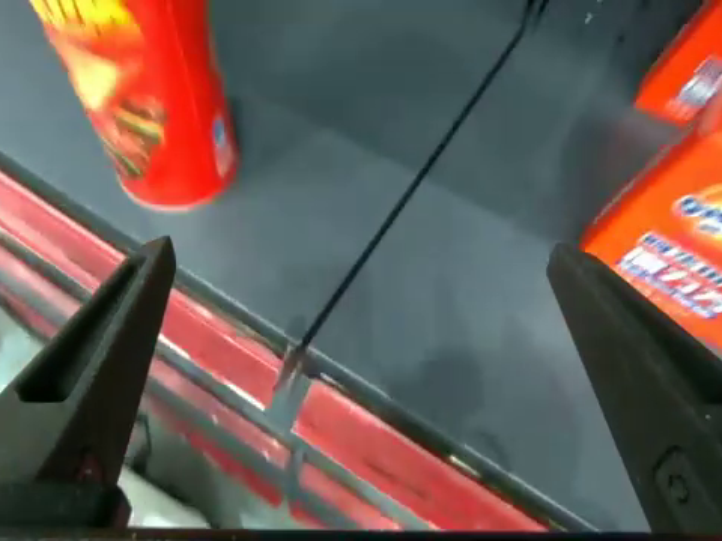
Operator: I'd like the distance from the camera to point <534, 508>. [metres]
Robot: 0.204 m.
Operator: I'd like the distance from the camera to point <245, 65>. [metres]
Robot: 0.293 m.
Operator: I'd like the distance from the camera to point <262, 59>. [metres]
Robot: 0.296 m.
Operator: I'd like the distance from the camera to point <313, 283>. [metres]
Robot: 0.236 m.
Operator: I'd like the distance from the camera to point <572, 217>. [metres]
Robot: 0.263 m.
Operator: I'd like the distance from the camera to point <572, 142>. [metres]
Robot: 0.286 m.
